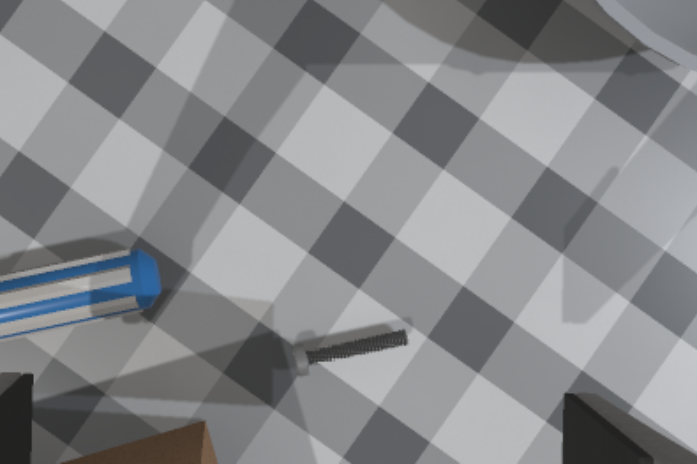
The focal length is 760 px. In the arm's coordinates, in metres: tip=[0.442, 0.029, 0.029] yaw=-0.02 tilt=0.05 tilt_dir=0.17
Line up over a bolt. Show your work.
Bolt: pixel (346, 350)
Spot straight below the gripper: (278, 371)
Offset right in the image ≈ 0.016 m
Offset up in the image ≈ 0.007 m
Image right, in the arm's axes = (cos(yaw), sin(yaw)) = (cos(-0.02), sin(-0.02)) = (1.000, -0.020)
Image up, in the arm's axes = (-sin(yaw), cos(yaw)) = (0.020, 1.000)
Move = offset right × image right + offset up × image up = 0.016 × (1.000, -0.020) + 0.007 × (0.020, 1.000) = (0.016, 0.007) m
New position = tip + move = (0.442, 0.029) + (0.016, 0.007) = (0.458, 0.036) m
Length of the move = √(0.016² + 0.007²) = 0.017 m
Lined up before moving (within 0.02 m)? 0.017 < 0.02, so yes
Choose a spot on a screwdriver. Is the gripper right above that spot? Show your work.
Screwdriver: pixel (2, 307)
Spot straight below the gripper: (278, 371)
Offset right in the image ≈ -0.062 m
Offset up in the image ≈ 0.018 m
Image right, in the arm's axes = (cos(yaw), sin(yaw)) = (cos(-0.02), sin(-0.02)) = (1.000, -0.020)
Image up, in the arm's axes = (-sin(yaw), cos(yaw)) = (0.020, 1.000)
Move = offset right × image right + offset up × image up = -0.062 × (1.000, -0.020) + 0.018 × (0.020, 1.000) = (-0.062, 0.019) m
New position = tip + move = (0.442, 0.029) + (-0.062, 0.019) = (0.380, 0.048) m
Length of the move = √((-0.062)² + 0.019²) = 0.065 m
Lined up (within 0.02 m)? 0.065 ≥ 0.02, so no
